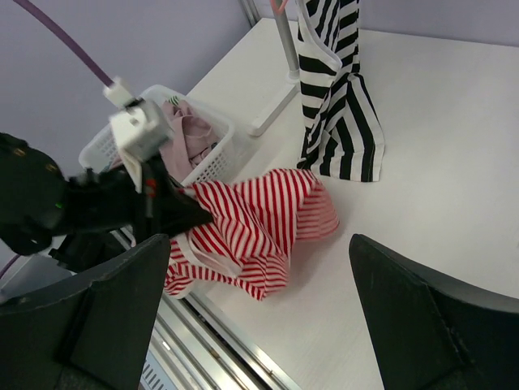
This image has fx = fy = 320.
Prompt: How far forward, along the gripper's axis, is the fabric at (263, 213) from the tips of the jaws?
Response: 16.5 centimetres.

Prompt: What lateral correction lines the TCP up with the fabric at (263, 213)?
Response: Right by 0.4 centimetres.

